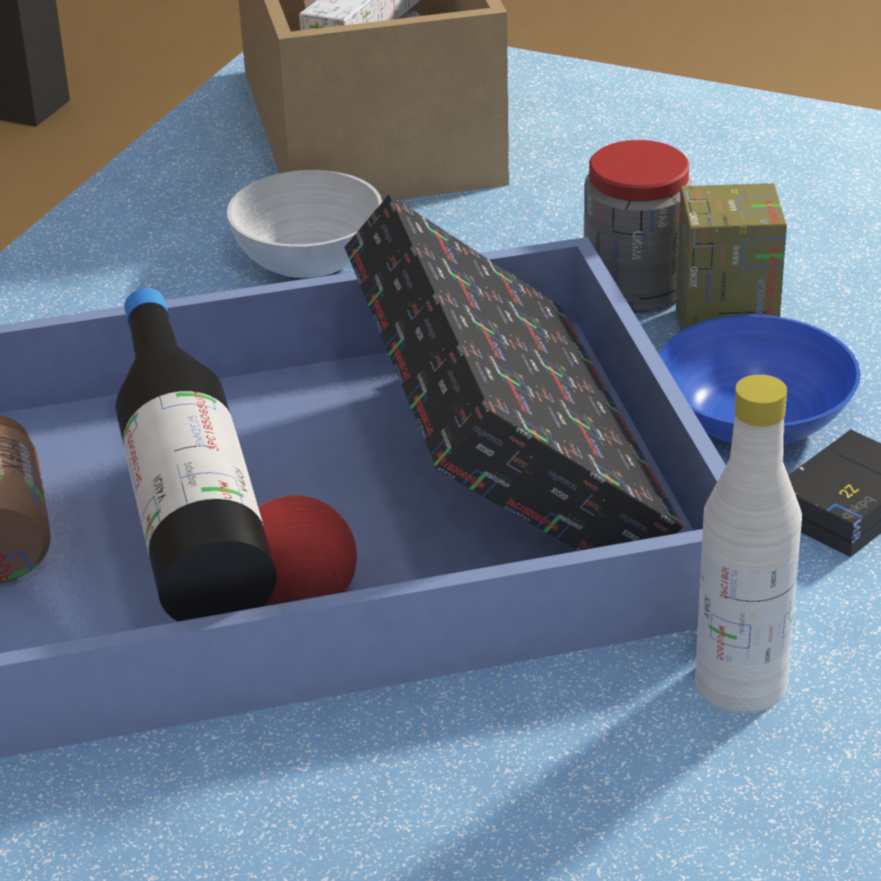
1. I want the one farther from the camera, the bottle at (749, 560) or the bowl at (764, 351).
bowl
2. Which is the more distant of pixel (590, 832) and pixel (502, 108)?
pixel (502, 108)
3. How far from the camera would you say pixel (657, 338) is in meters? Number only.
1.75
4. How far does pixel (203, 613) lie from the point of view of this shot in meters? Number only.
1.38
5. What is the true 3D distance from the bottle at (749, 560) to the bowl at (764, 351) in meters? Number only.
0.40
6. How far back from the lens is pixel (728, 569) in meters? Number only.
1.32
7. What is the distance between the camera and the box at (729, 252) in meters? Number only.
1.67
